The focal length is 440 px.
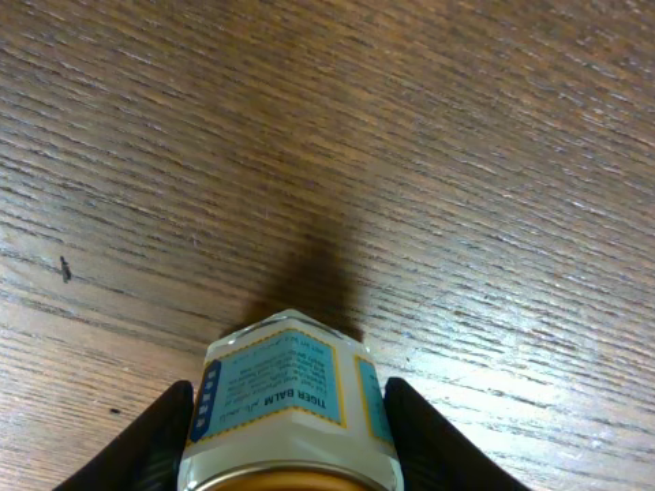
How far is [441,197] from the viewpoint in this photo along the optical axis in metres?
0.094

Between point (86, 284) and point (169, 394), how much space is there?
0.114 ft

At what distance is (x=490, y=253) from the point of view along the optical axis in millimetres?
101

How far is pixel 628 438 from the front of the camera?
13.3cm

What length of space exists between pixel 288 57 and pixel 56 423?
11.3 cm

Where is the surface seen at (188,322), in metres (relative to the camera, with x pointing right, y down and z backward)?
(-0.033, 0.018, -0.104)

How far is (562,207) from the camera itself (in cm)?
9.8

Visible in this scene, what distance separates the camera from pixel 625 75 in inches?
3.41

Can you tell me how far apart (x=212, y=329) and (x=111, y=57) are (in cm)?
6.2

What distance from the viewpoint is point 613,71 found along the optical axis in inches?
3.39

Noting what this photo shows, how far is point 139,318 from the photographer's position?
102 mm

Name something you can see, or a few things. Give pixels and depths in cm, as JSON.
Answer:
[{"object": "jar", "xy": [291, 396], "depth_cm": 7.8}]

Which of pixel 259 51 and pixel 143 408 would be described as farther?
pixel 143 408

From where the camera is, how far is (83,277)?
96 mm

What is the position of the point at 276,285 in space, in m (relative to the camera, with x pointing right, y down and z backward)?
(-0.012, 0.009, -0.101)

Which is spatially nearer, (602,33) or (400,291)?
(602,33)

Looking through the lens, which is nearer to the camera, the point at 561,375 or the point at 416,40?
the point at 416,40

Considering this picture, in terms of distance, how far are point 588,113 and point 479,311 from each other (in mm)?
48
